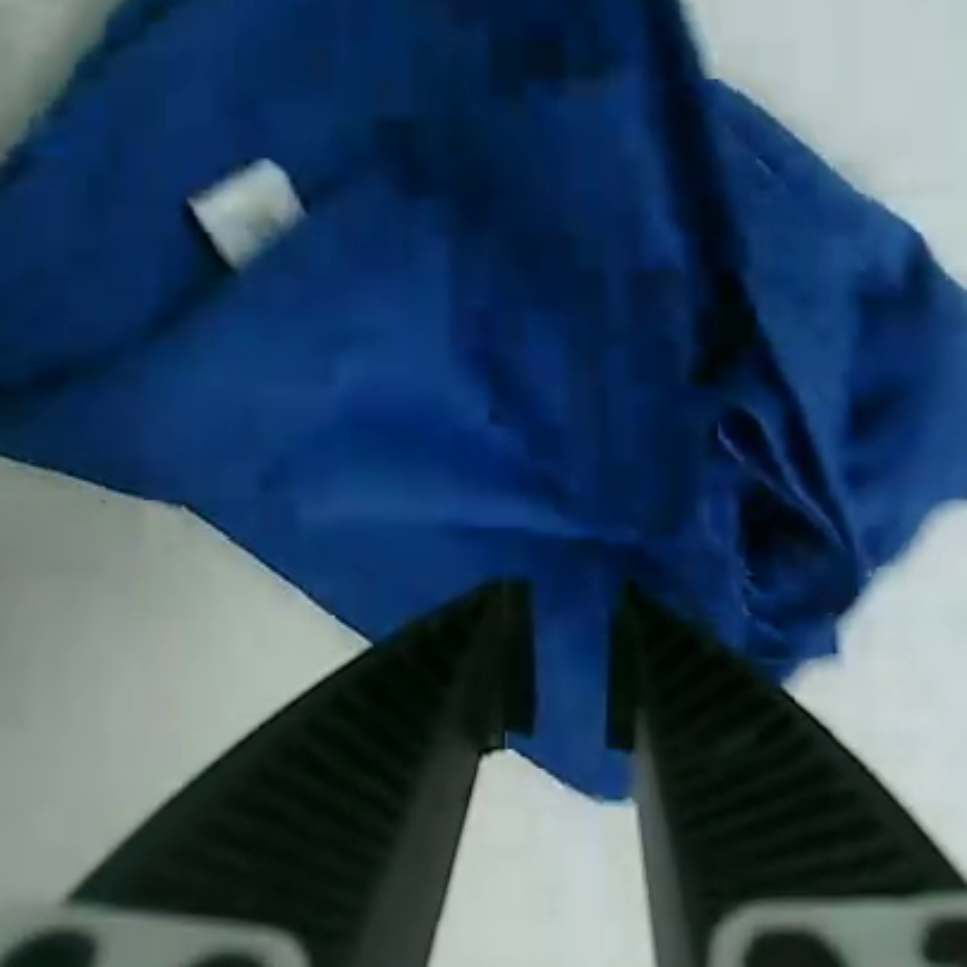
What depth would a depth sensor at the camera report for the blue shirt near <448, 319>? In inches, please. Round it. ~8 inches
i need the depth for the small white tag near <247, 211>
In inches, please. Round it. ~8 inches
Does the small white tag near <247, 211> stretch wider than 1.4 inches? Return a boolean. false
